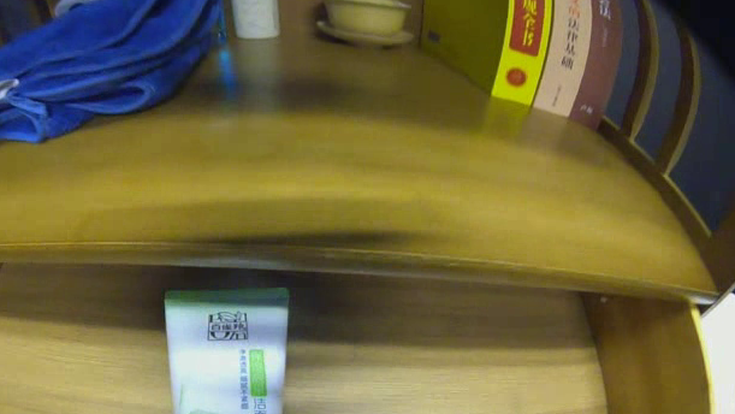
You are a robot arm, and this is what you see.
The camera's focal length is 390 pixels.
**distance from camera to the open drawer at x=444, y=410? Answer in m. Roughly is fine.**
0.20

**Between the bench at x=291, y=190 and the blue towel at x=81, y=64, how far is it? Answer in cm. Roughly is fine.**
16

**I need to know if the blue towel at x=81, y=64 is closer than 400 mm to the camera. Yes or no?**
Yes.

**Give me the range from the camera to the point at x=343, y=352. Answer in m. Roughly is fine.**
0.22

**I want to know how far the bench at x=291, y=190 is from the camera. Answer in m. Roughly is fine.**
0.16

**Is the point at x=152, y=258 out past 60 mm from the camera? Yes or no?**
Yes.

